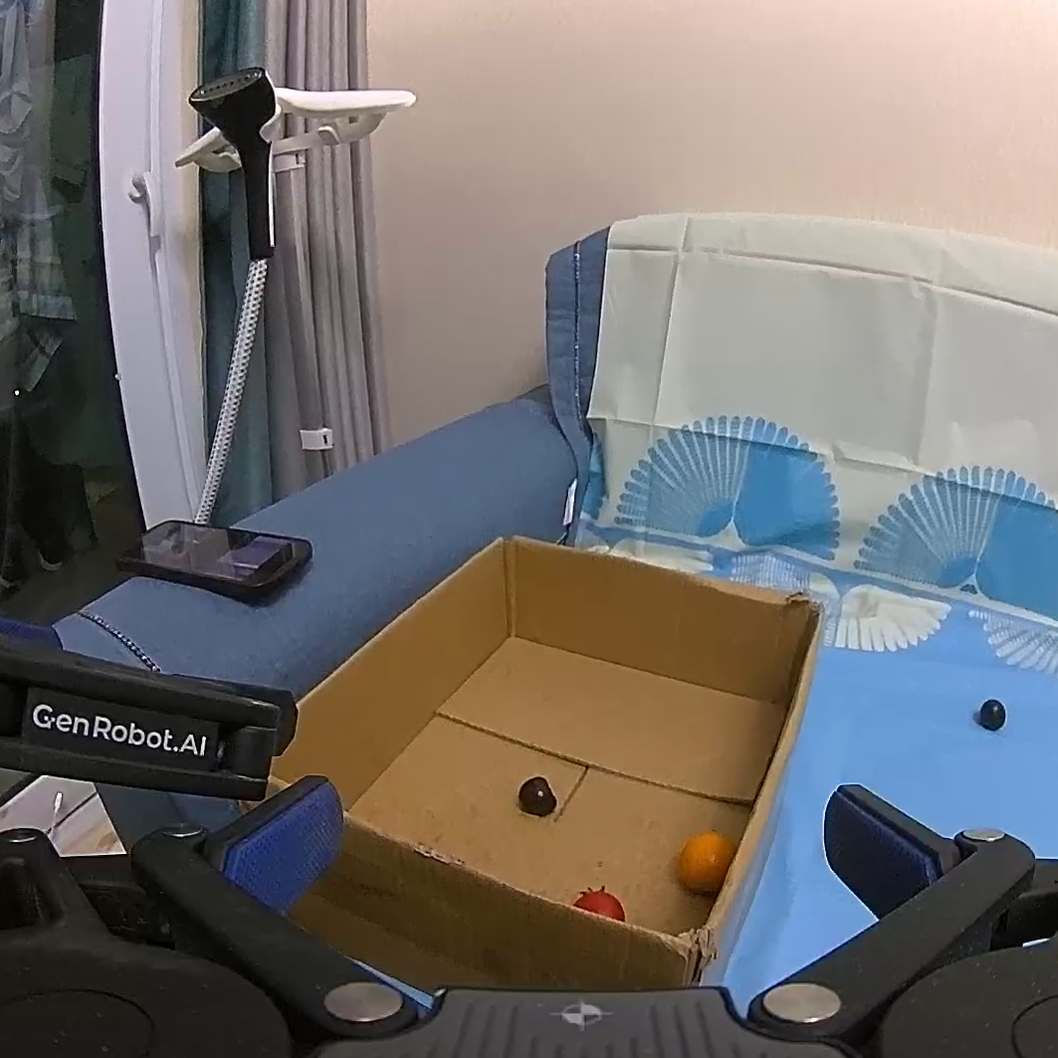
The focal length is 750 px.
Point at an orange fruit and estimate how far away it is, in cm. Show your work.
Location: (704, 858)
Edge pixels: (692, 891), (716, 832)
Apparent size = √((716 - 692)² + (891 - 832)²) = 64 px
True size ≈ 3.9 cm
Depth = focal length · true size / apparent size = 750 · 3.9 / 64 = 45.7 cm
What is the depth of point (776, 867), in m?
0.492
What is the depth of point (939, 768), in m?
0.570
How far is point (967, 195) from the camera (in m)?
0.753
